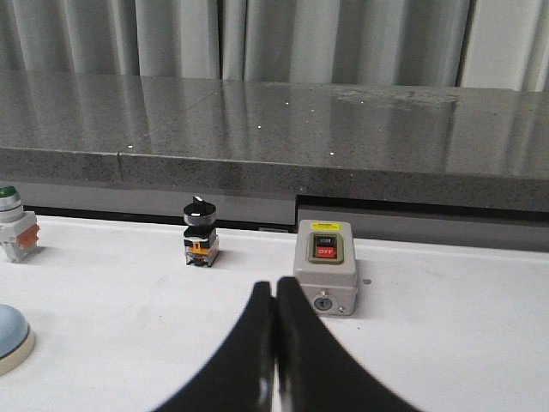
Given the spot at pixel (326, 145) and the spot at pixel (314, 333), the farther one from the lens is the spot at pixel (326, 145).
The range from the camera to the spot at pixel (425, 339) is 37.0 centimetres.
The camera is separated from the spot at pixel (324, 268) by 38.1 centimetres.
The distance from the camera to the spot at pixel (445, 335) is 37.6 centimetres.
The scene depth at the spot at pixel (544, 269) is 47.3 centimetres.
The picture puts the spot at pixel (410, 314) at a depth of 39.9 centimetres.
